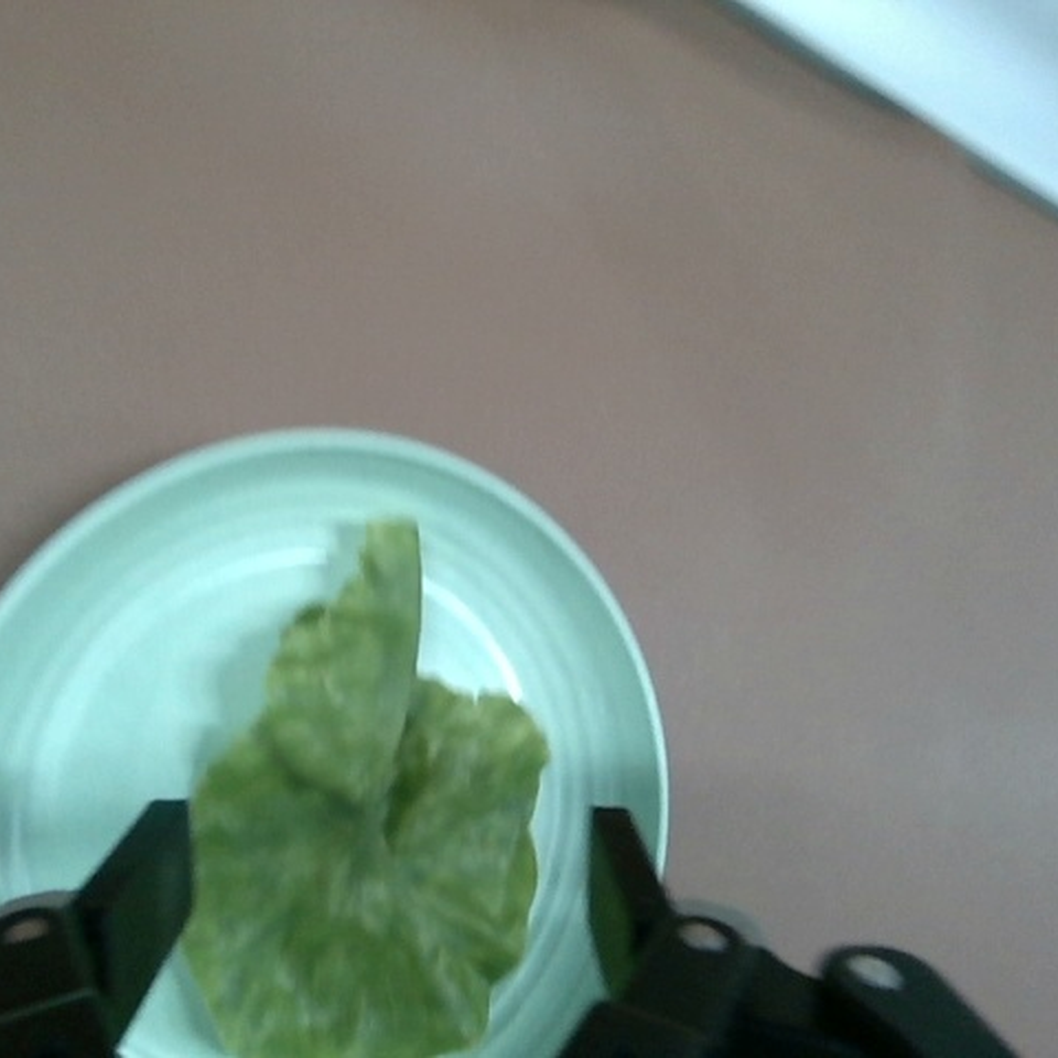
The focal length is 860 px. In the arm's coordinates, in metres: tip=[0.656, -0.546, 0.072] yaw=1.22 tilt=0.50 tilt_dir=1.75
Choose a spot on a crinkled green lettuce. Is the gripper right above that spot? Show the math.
Crinkled green lettuce: pixel (364, 869)
Where the gripper would land: (320, 824)
Offset right in the picture ≈ 0.010 m
Offset up in the picture ≈ -0.011 m
Picture right, in the arm's axes = (cos(yaw), sin(yaw)) = (cos(1.22), sin(1.22)) = (0.344, 0.939)
Picture up, in the arm's axes = (-sin(yaw), cos(yaw)) = (-0.939, 0.344)
Move = offset right * picture right + offset up * picture up = 0.010 * (0.344, 0.939) + (-0.011) * (-0.939, 0.344) = (0.014, 0.006) m
New position = tip + move = (0.656, -0.546) + (0.014, 0.006) = (0.670, -0.540) m
Length of the move = sqrt(0.014^2 + 0.006^2) = 0.015 m
Lined up (within 0.02 m)? 0.015 < 0.02, so yes
